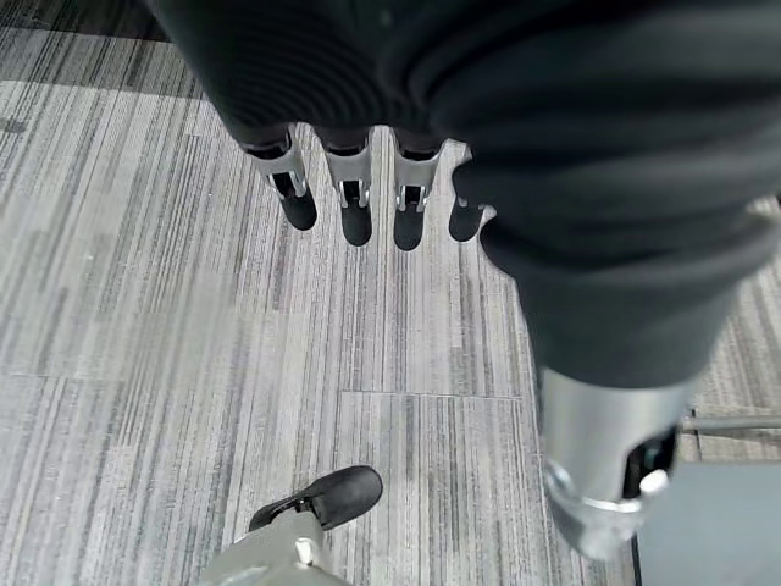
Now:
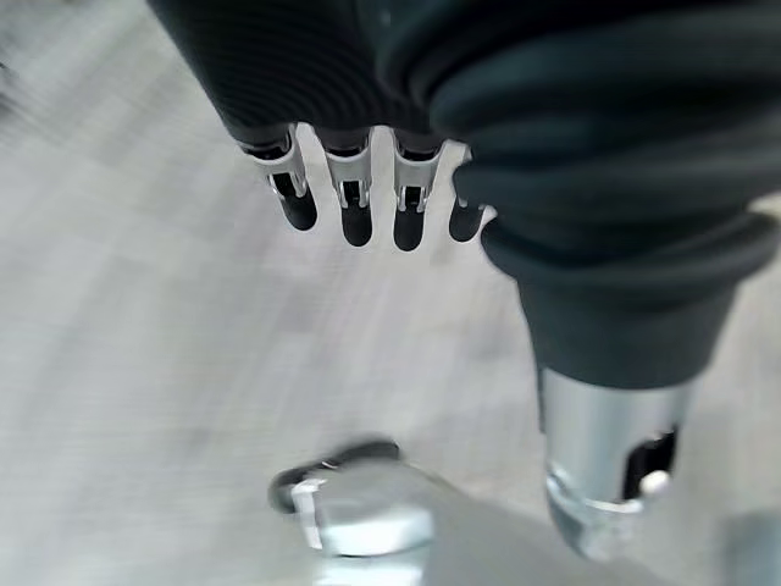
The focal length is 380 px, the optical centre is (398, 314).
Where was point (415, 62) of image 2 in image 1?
on the gripper
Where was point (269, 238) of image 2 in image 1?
[83, 353]
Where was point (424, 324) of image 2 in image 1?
[283, 377]
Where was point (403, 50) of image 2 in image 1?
on the gripper
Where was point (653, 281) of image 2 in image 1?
on the gripper
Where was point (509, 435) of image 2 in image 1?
[402, 452]
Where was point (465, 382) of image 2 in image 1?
[343, 419]
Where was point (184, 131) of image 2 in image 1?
out of view
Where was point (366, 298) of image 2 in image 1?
[215, 374]
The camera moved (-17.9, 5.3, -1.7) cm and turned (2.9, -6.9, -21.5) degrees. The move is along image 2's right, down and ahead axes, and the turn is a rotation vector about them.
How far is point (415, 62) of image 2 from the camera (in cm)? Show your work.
Match in image 1: it moves with the camera, so can't triangulate
Estimated depth ≈ 5.6 cm
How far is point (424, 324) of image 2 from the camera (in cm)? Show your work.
Match in image 1: (283, 377)
Lens distortion: small
Without the rotation = (283, 377) rotated by (-2.9, 6.9, 21.5) degrees = (312, 357)
Parallax in x = 312 − 424 = -112 px
Pixels from centre = 312 − 398 = -86 px
Depth = (focal length × move right − pixels from centre × move ahead) ÷ parallax = (380 × (-17.9) − (-86) × (-1.7)) ÷ (-112) = (-6802 − 146.2) ÷ (-112) = -6948.2 ÷ (-112) = 62.0 cm
